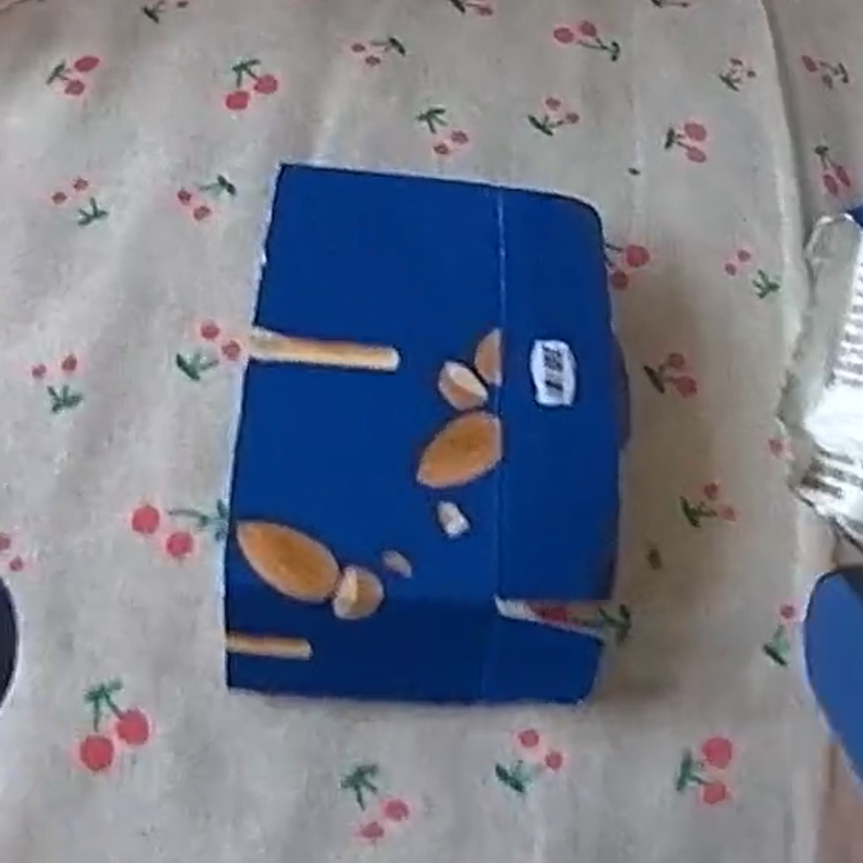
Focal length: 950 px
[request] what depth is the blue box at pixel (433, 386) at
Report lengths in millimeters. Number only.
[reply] 173
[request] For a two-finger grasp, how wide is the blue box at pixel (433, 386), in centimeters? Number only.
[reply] 7
